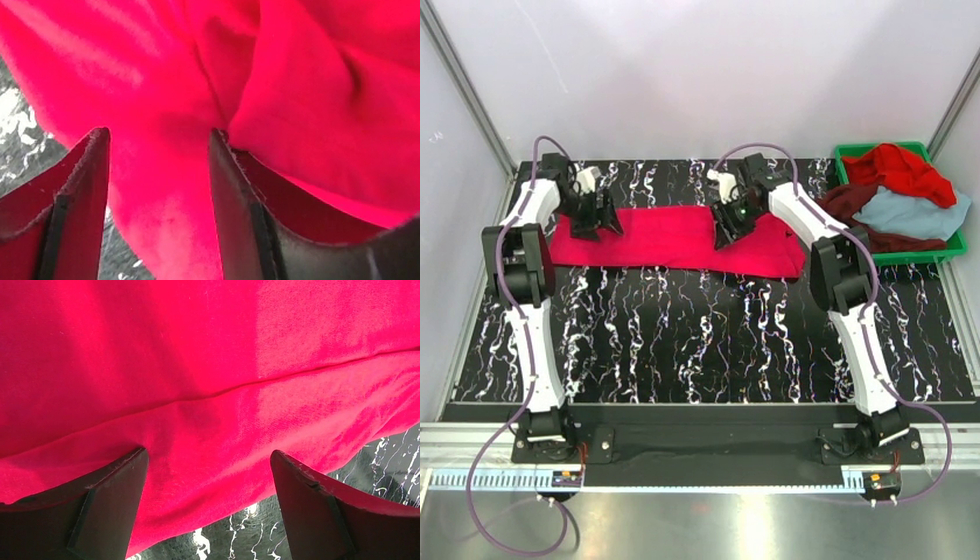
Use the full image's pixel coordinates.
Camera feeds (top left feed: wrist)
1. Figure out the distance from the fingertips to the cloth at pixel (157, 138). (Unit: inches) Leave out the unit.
0.7
